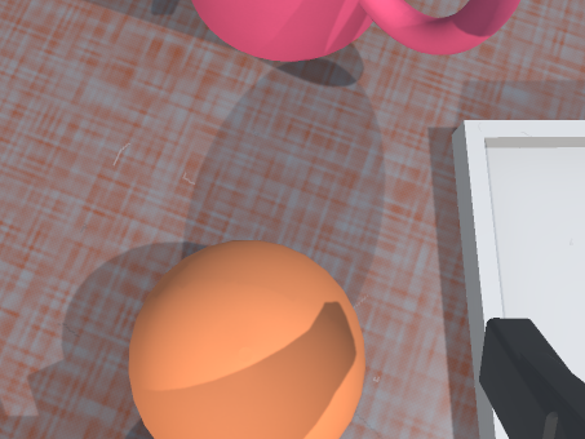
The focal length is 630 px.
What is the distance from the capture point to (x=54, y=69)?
0.198 meters

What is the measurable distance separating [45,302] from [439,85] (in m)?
0.140

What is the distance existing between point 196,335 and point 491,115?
0.125 metres

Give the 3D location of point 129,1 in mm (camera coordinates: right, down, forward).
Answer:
(-54, -73, 205)

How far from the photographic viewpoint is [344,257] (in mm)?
190

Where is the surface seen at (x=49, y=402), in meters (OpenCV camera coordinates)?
(-0.068, 0.051, 0.176)

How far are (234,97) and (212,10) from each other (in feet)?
0.090

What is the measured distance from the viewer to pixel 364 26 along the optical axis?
203 millimetres

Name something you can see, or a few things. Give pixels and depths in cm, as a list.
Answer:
- ball (247,362): 12.6 cm
- tray (571,260): 19.1 cm

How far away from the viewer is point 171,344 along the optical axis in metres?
0.131

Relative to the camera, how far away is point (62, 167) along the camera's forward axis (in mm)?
191

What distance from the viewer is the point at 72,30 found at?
0.661ft

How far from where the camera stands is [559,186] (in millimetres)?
196

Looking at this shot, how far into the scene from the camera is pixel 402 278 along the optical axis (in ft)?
0.622
